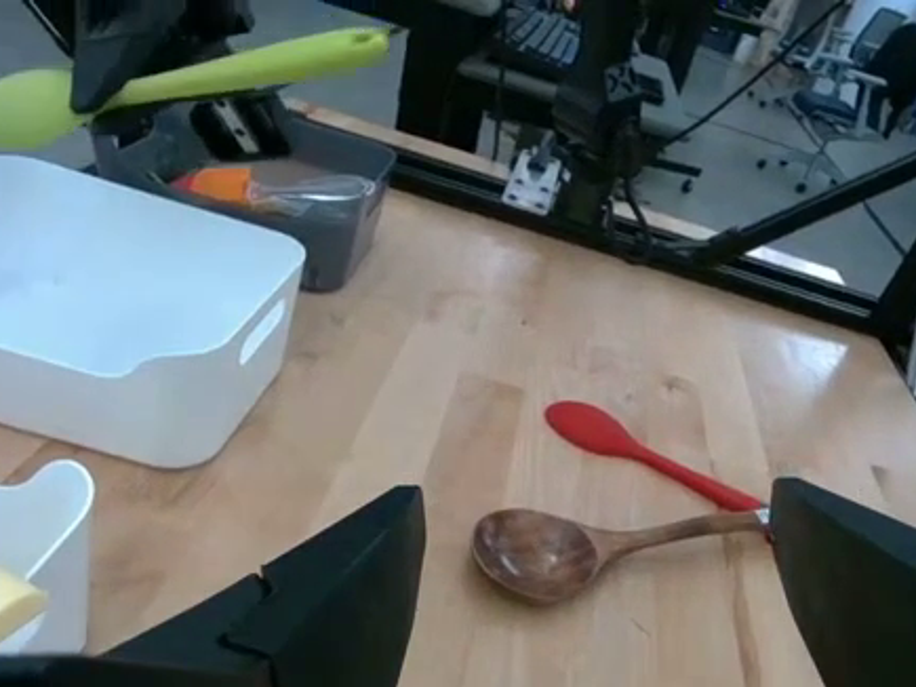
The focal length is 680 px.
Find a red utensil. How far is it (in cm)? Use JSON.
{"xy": [582, 422], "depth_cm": 47.4}
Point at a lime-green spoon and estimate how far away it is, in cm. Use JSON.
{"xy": [22, 119], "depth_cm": 28.5}
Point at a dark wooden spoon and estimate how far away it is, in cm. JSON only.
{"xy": [540, 555], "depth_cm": 34.2}
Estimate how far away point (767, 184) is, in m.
4.052
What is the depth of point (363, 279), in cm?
55.1
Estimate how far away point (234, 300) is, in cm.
42.9
